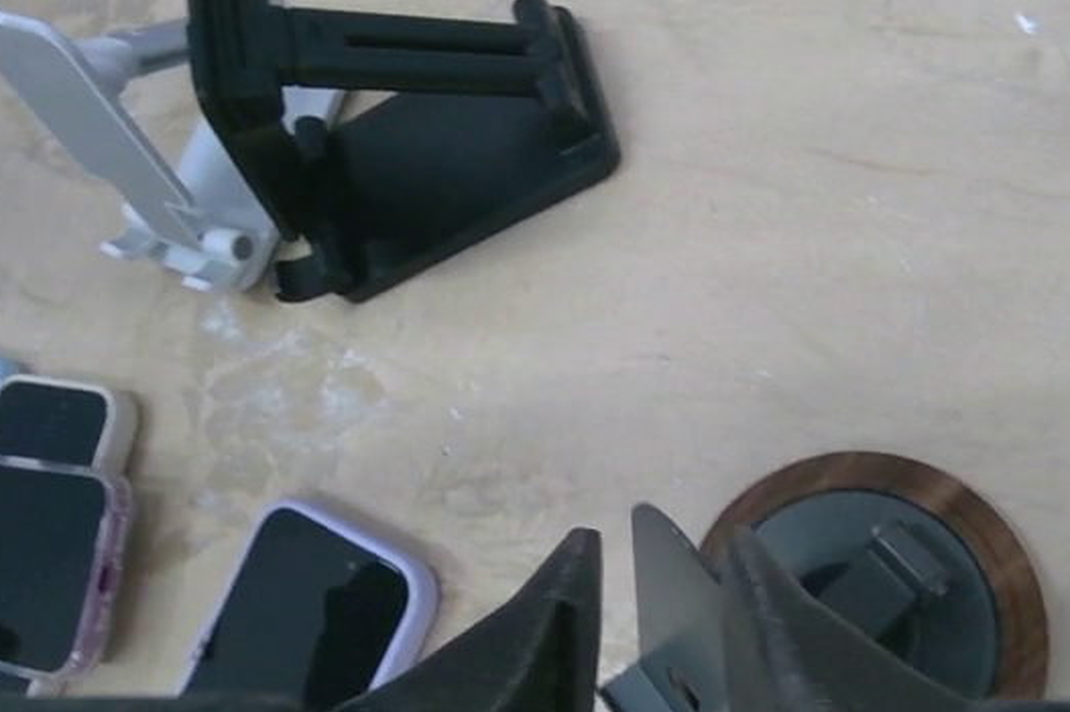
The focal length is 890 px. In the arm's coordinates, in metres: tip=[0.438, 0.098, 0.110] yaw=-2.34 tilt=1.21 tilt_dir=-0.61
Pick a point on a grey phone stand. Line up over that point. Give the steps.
Grey phone stand: at (900, 580)
Going straight down, the gripper lands at: (803, 604)
Gap right in the image ≈ 0.030 m
Gap up in the image ≈ 0.001 m
Image right, in the arm's axes = (cos(yaw), sin(yaw)) = (cos(-2.34), sin(-2.34)) = (-0.696, -0.718)
Image up, in the arm's axes = (-sin(yaw), cos(yaw)) = (0.718, -0.696)
Move = gap right × image right + gap up × image up = 0.030 × (-0.696, -0.718) + 0.001 × (0.718, -0.696) = (-0.020, -0.022) m
Goal = tip + move = (0.438, 0.098) + (-0.020, -0.022) = (0.418, 0.076) m
Length of the move = √((-0.020)² + (-0.022)²) = 0.030 m
Already lined up (within 0.02 m)? 0.030 ≥ 0.02, so no
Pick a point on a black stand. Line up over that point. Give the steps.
Black stand: at (401, 125)
Going straight down, the gripper lands at: (803, 604)
Gap right in the image ≈ -0.134 m
Gap up in the image ≈ 0.175 m
Image right, in the arm's axes = (cos(yaw), sin(yaw)) = (cos(-2.34), sin(-2.34)) = (-0.696, -0.718)
Image up, in the arm's axes = (-sin(yaw), cos(yaw)) = (0.718, -0.696)
Move = gap right × image right + gap up × image up = -0.134 × (-0.696, -0.718) + 0.175 × (0.718, -0.696) = (0.219, -0.026) m
Goal = tip + move = (0.438, 0.098) + (0.219, -0.026) = (0.657, 0.072) m
Length of the move = √(0.219² + (-0.026)²) = 0.221 m
Already lined up (within 0.02 m)? 0.221 ≥ 0.02, so no
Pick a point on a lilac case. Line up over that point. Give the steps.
Lilac case: at (310, 603)
Going straight down, the gripper lands at: (803, 604)
Gap right in the image ≈ -0.156 m
Gap up in the image ≈ 0.006 m
Image right, in the arm's axes = (cos(yaw), sin(yaw)) = (cos(-2.34), sin(-2.34)) = (-0.696, -0.718)
Image up, in the arm's axes = (-sin(yaw), cos(yaw)) = (0.718, -0.696)
Move = gap right × image right + gap up × image up = -0.156 × (-0.696, -0.718) + 0.006 × (0.718, -0.696) = (0.113, 0.108) m
Goal = tip + move = (0.438, 0.098) + (0.113, 0.108) = (0.551, 0.206) m
Length of the move = √(0.113² + 0.108²) = 0.156 m
Already lined up (within 0.02 m)? 0.156 ≥ 0.02, so no
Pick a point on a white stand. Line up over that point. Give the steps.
White stand: at (96, 145)
Going straight down, the gripper lands at: (803, 604)
Gap right in the image ≈ -0.219 m
Gap up in the image ≈ 0.157 m
Image right, in the arm's axes = (cos(yaw), sin(yaw)) = (cos(-2.34), sin(-2.34)) = (-0.696, -0.718)
Image up, in the arm's axes = (-sin(yaw), cos(yaw)) = (0.718, -0.696)
Move = gap right × image right + gap up × image up = -0.219 × (-0.696, -0.718) + 0.157 × (0.718, -0.696) = (0.265, 0.048) m
Goal = tip + move = (0.438, 0.098) + (0.265, 0.048) = (0.703, 0.146) m
Length of the move = √(0.265² + 0.048²) = 0.269 m
Already lined up (within 0.02 m)? 0.269 ≥ 0.02, so no
